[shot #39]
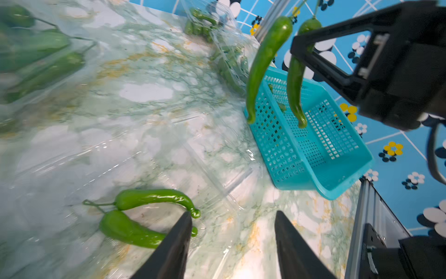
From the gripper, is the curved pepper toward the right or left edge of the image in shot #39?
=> left
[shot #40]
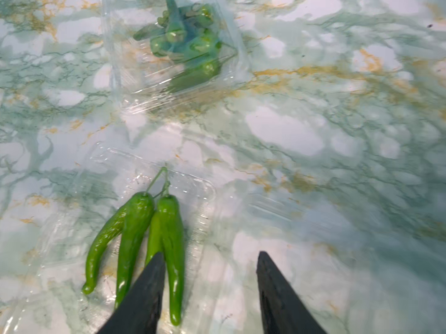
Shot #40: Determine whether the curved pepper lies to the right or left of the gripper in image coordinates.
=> left
